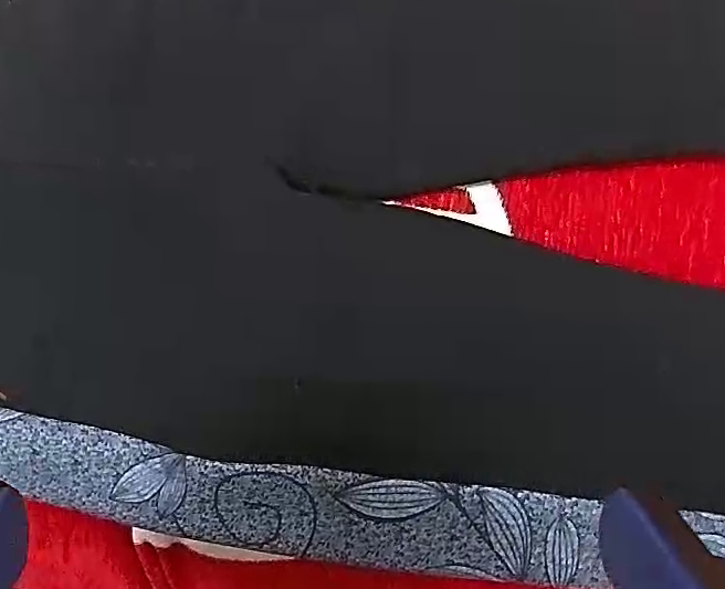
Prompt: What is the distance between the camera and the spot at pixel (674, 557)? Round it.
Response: ~9 centimeters

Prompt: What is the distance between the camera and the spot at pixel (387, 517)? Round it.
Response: ~27 centimeters

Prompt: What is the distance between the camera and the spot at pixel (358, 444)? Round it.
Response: ~27 centimeters

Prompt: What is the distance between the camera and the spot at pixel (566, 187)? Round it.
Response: ~29 centimeters

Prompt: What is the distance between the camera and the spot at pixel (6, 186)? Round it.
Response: ~30 centimeters

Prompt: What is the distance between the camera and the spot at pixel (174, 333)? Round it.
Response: ~28 centimeters

